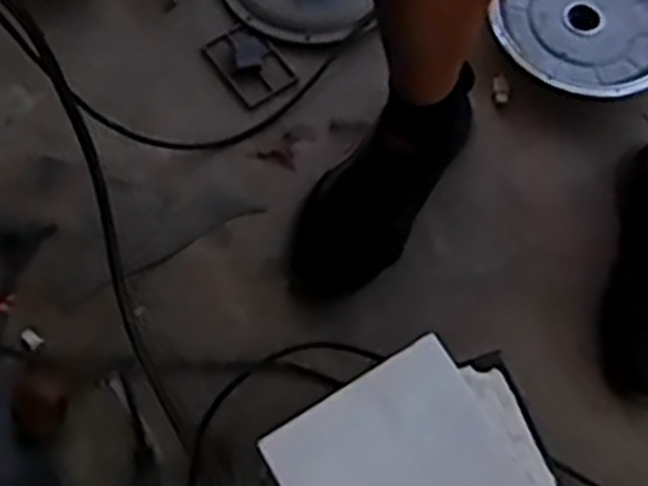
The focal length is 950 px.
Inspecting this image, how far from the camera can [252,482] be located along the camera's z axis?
82.9 cm

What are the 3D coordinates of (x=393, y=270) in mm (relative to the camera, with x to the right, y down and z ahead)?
(66, 26, 933)

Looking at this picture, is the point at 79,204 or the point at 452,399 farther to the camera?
the point at 79,204

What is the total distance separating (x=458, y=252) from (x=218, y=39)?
13.64 inches

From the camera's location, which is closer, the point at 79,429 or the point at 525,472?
the point at 525,472

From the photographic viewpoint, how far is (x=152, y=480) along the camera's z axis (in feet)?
2.713

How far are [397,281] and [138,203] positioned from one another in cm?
26.5

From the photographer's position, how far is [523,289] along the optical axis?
91.5cm

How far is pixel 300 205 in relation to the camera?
37.11 inches

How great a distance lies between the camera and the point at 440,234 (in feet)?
3.131

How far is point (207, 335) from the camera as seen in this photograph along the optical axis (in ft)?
2.901

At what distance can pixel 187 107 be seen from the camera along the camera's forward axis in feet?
3.262

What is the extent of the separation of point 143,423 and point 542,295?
1.270ft

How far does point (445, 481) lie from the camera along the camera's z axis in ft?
2.357

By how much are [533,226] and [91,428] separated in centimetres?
45.9

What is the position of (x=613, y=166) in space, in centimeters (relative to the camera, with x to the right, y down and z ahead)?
(29.2, -7.8, 98.4)

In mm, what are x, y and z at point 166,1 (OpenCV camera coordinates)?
(-177, -270, 1047)

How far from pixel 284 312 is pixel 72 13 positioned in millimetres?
408

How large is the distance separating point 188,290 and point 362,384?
0.244 m

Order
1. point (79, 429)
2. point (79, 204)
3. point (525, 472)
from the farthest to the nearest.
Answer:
point (79, 204) > point (79, 429) > point (525, 472)

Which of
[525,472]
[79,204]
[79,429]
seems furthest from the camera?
[79,204]

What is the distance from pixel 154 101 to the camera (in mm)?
996
